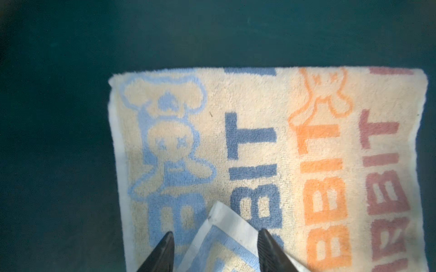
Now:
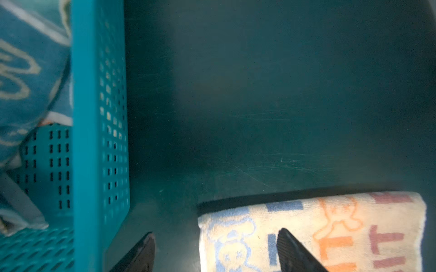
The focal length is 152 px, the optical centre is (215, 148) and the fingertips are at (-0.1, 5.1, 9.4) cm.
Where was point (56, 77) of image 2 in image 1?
out of view
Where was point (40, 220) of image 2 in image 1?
out of view
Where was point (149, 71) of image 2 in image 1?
out of view
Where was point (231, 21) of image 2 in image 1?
out of view
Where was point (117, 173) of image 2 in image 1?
out of view
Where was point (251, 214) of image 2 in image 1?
[198, 73]
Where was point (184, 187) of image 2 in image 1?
[95, 46]
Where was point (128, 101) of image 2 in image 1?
out of view
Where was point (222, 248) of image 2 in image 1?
[153, 128]
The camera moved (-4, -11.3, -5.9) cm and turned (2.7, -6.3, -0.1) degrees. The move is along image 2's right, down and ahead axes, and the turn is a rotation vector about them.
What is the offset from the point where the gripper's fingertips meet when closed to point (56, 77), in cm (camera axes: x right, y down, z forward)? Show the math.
Same point in image 1: out of view, so can't triangulate
Depth ≈ 12.9 cm
Right of the camera ≈ -13.4 cm
Down from the camera ≈ -5.7 cm
From the fingertips = (right, down, depth) − fingertips = (-13.4, -5.7, 12.9) − (-0.1, 5.1, 9.4) = (-13.3, -10.8, 3.5) cm
Would closing now pinch that exact spot? no
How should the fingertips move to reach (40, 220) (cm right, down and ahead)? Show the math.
Same point in image 1: out of view, so can't triangulate
Depth ≈ 16.0 cm
Right of the camera ≈ -18.4 cm
Down from the camera ≈ 7.0 cm
From the fingertips = (right, down, depth) − fingertips = (-18.4, 7.0, 16.0) − (-0.1, 5.1, 9.4) = (-18.3, 1.9, 6.6) cm
Would closing now pinch that exact spot? no
